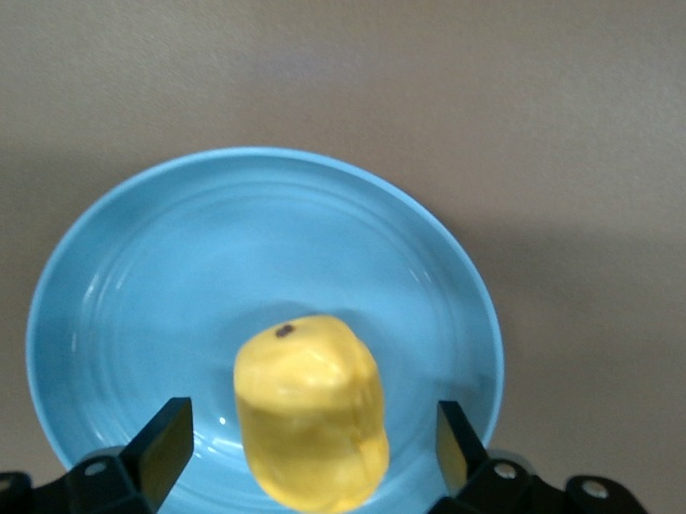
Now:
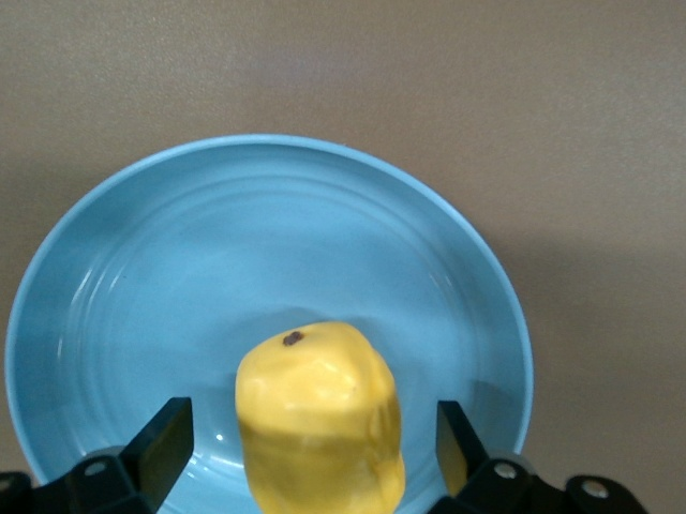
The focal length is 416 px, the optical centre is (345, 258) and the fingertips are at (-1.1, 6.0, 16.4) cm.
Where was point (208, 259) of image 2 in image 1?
[208, 257]
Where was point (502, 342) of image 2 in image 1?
[476, 332]
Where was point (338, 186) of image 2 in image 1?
[326, 192]
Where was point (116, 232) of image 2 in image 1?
[122, 235]
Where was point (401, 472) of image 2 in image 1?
[384, 450]
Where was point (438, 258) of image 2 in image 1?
[419, 257]
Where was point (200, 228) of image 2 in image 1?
[200, 229]
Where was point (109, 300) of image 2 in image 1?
[118, 296]
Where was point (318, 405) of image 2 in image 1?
[306, 391]
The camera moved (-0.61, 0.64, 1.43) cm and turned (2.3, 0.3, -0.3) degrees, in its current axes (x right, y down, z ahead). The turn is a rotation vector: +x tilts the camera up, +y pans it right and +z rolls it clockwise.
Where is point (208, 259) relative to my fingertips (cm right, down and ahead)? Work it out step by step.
In image 1: (208, 257)
Lens distortion: small
Corrected for the turn = (208, 257) rotated by (-2.3, -0.3, 0.3) degrees = (205, 273)
Shift in y = 273 - 259 = 14 px
Pixels from centre = 273 - 258 = 15 px
Depth = (focal length * move down - pixels from centre * move ahead) / shift = (416 * 0.64 - 15 * 1.43) / 14 = (266.24 - 21.45) / 14 = 244.79 / 14 = 17.5 cm
Right of the camera = (x - centre x) * depth / focal length = (208 - 345) * 17.5 / 416 = -5.8 cm
Down from the camera = (y - centre y) * depth / focal length = (259 - 258) * 17.5 / 416 = 0.0 cm
From the fingertips = (right, down, depth) - fingertips = (-5.8, 0.0, 17.5) - (-1.1, 6.0, 16.4) = (-4.7, -6.0, 1.1) cm
If I closed now, would that point be between the fingertips? no
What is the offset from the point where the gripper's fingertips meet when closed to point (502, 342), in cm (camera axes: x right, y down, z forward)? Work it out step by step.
In image 1: (476, 332)
Lens distortion: small
Corrected for the turn = (476, 332) rotated by (-2.3, -0.3, 0.3) degrees = (474, 350)
Shift in x = 474 - 502 = -28 px
Pixels from centre = 474 - 345 = 129 px
Depth = (focal length * move right - pixels from centre * move ahead) / shift = (416 * (-0.61) - 129 * 1.43) / (-28) = (-253.76 - 184.47) / (-28) = -438.23 / (-28) = 15.7 cm
Right of the camera = (x - centre x) * depth / focal length = (502 - 345) * 15.7 / 416 = 5.9 cm
Down from the camera = (y - centre y) * depth / focal length = (342 - 258) * 15.7 / 416 = 3.2 cm
From the fingertips = (right, down, depth) - fingertips = (5.9, 3.2, 15.7) - (-1.1, 6.0, 16.4) = (7.0, -2.8, -0.7) cm
If I closed now, would that point be between the fingertips? no
